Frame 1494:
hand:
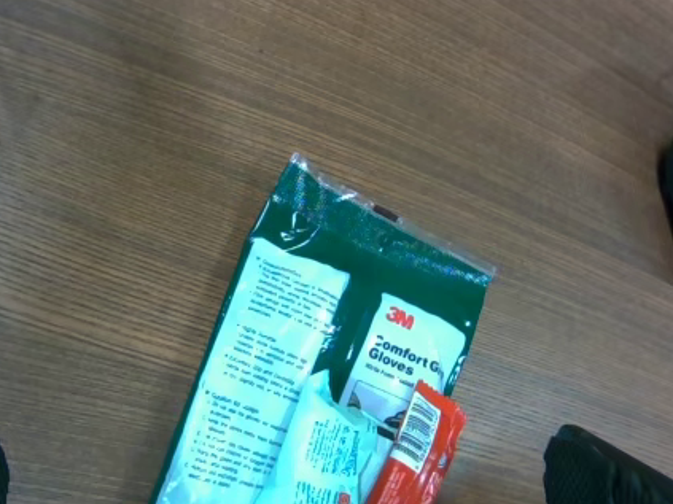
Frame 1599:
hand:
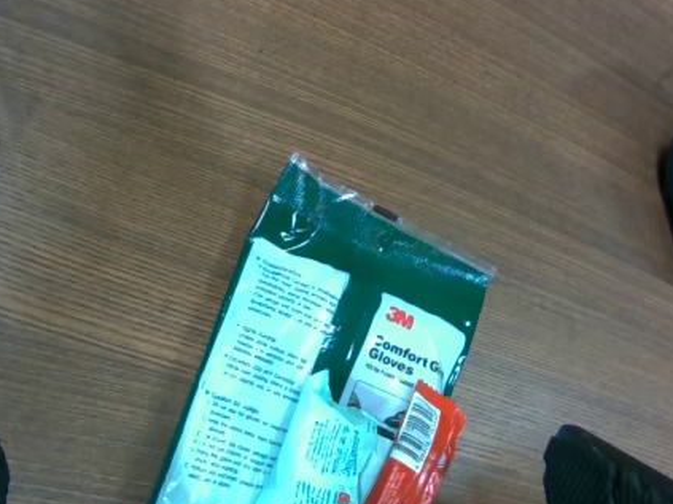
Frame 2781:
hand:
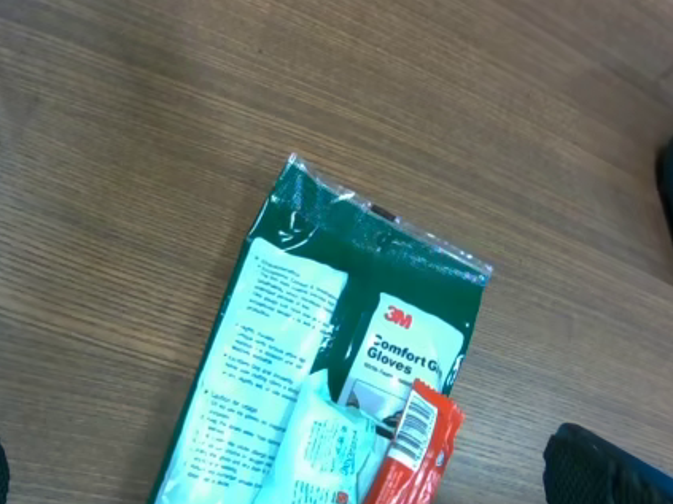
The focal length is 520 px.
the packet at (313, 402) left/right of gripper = right
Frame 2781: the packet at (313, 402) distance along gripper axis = 11 centimeters
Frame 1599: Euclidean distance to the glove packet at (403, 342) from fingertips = 18 centimeters
